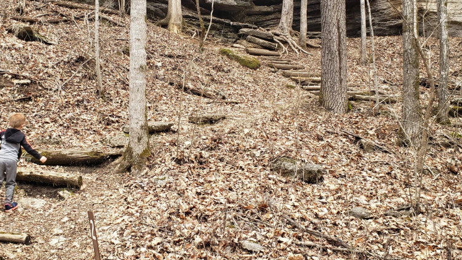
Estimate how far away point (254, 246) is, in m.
4.520
